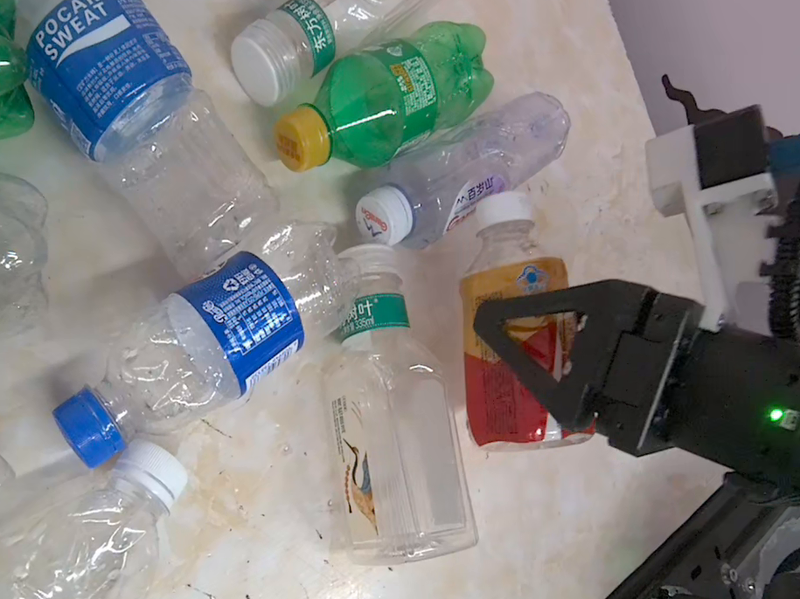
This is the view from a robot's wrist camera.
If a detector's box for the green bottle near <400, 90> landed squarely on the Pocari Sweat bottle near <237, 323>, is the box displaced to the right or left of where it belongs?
Left.
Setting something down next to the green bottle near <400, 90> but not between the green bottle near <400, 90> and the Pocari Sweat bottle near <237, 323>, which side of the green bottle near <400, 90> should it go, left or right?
Right.
